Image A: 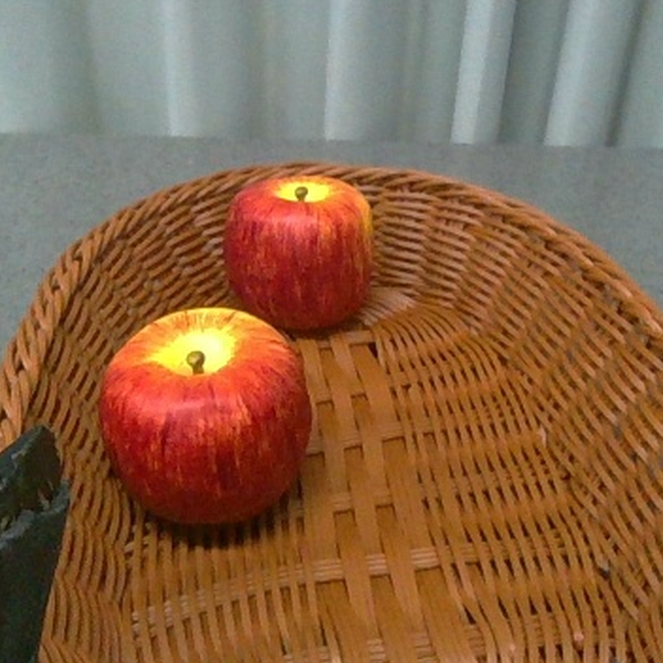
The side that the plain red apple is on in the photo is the left.
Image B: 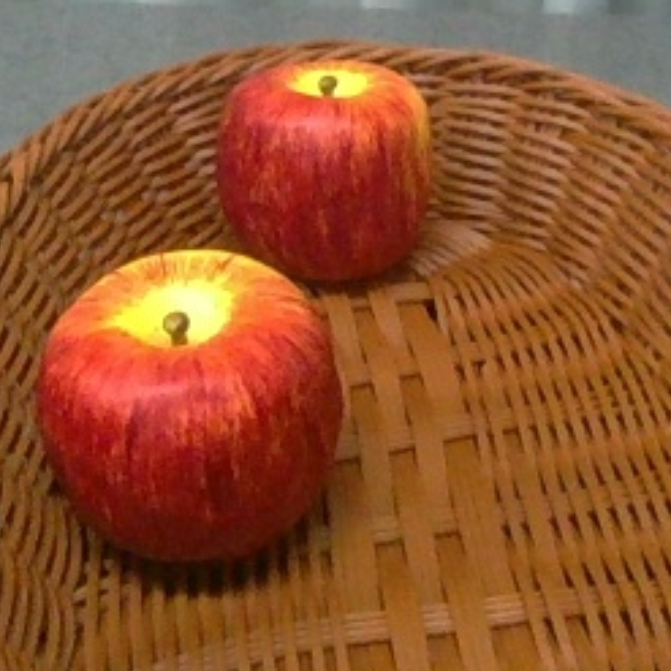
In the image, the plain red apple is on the left.
